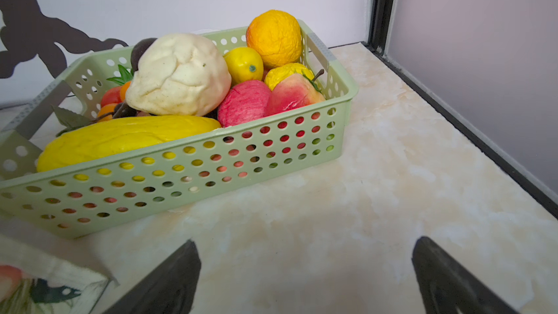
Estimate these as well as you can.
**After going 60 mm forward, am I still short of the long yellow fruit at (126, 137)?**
yes

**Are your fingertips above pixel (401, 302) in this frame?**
Yes.

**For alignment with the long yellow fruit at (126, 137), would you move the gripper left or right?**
For the long yellow fruit at (126, 137), it's left.

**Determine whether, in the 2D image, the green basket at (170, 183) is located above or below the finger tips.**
In the 2D image, the green basket at (170, 183) is above the finger tips.

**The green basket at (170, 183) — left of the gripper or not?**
yes

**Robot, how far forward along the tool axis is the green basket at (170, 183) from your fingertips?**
Approx. 90 mm.

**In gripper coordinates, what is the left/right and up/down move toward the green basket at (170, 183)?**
Move 117 mm left and 41 mm down.

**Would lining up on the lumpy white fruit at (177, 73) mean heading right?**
no

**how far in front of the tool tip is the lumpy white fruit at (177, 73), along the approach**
125 mm in the pointing direction.

